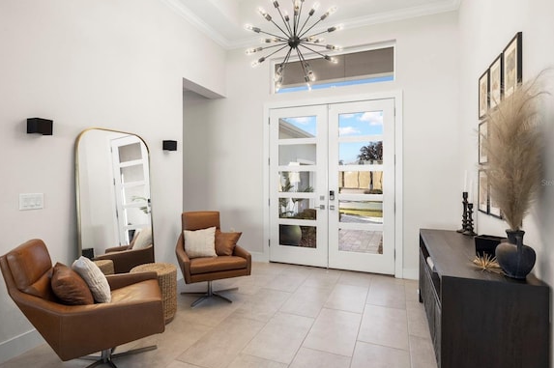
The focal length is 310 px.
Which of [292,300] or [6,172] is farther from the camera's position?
[292,300]

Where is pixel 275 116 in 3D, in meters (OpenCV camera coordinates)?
(-0.04, -1.08, 4.97)

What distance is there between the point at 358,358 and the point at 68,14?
3746mm

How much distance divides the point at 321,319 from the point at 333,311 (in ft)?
0.75

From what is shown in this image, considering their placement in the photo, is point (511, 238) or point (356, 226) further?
point (356, 226)

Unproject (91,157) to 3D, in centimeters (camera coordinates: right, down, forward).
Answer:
(-175, -25, 289)

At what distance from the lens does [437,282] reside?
2.27m

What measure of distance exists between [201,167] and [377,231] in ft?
10.00

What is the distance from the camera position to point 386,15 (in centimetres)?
433

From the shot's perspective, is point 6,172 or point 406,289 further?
point 406,289

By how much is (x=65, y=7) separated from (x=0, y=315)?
2555mm

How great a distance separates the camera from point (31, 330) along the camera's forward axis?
2426 millimetres

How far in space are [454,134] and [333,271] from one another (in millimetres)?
2450

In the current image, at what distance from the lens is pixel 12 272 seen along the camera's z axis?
1786mm

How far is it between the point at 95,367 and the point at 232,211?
10.5 feet

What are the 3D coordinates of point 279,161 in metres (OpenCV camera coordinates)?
(0.04, -0.35, 4.97)

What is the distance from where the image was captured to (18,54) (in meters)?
2.32

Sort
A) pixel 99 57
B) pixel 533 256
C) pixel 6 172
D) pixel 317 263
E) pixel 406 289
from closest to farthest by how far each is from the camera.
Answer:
pixel 533 256 < pixel 6 172 < pixel 99 57 < pixel 406 289 < pixel 317 263

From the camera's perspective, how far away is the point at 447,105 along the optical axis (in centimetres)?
411

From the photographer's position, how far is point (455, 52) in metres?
4.08

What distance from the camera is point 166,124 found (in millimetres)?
3947

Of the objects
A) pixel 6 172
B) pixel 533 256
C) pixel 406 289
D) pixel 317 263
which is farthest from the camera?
pixel 317 263

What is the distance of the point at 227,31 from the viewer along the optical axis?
4.74 metres
